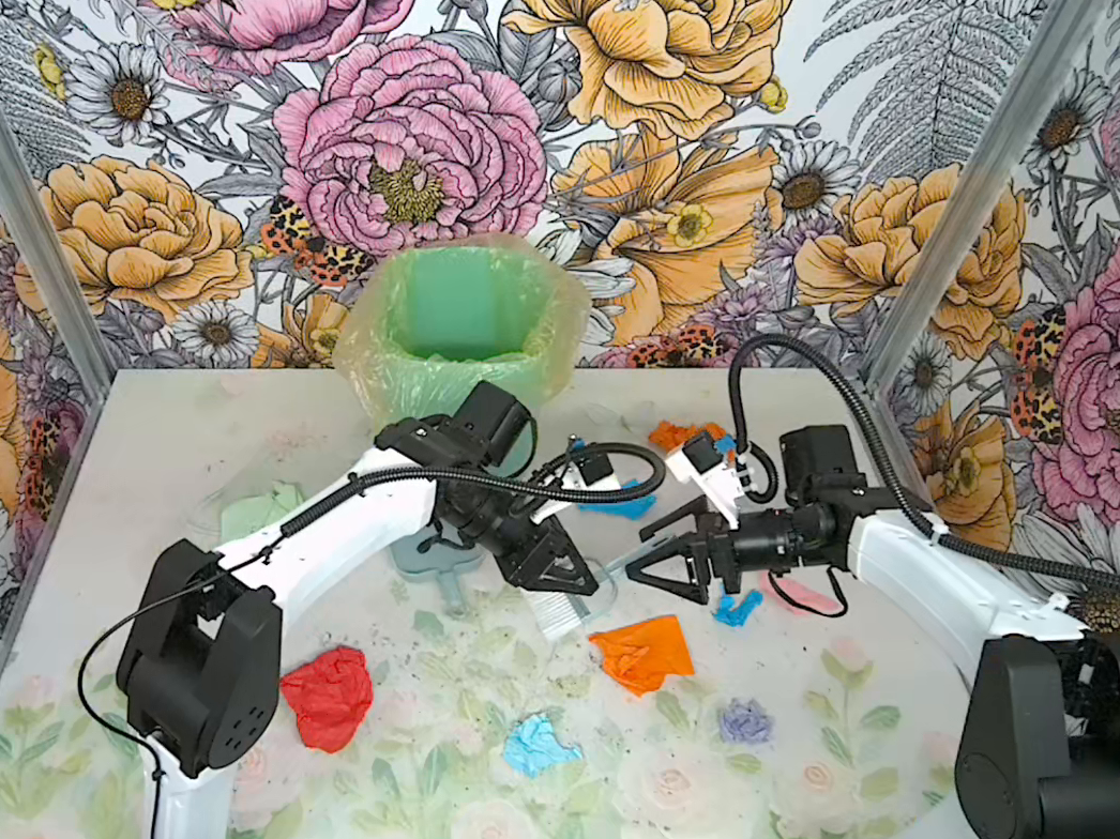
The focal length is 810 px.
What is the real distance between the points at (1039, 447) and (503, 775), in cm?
72.4
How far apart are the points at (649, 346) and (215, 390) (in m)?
0.66
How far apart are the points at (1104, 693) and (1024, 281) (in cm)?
65.3
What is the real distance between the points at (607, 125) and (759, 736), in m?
0.72
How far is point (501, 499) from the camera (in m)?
0.75
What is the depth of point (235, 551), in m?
0.53
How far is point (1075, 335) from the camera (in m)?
0.89
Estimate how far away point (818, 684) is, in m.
0.93
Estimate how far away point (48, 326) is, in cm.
111.0
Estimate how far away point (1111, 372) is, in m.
0.84
